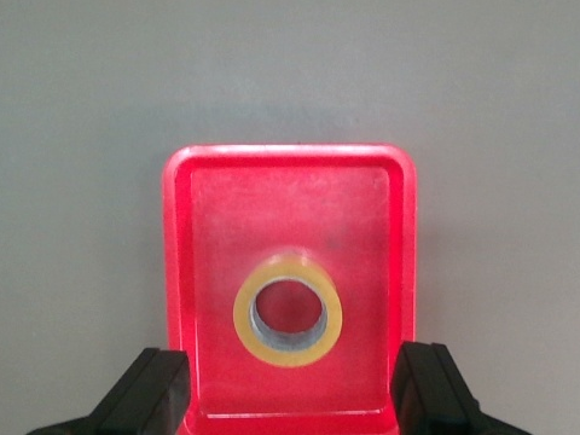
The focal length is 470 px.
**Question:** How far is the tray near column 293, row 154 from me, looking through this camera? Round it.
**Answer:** 19 in

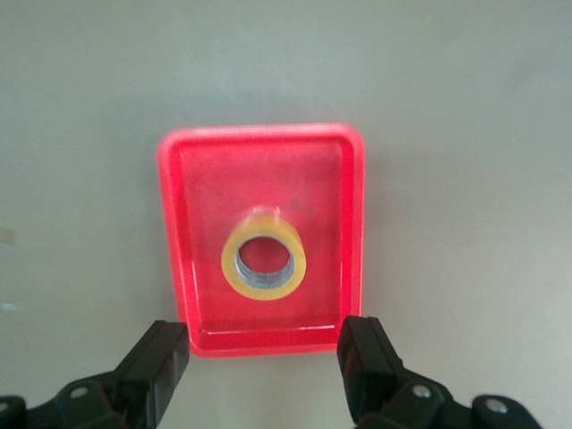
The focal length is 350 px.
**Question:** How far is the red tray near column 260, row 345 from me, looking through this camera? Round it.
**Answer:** 21 in

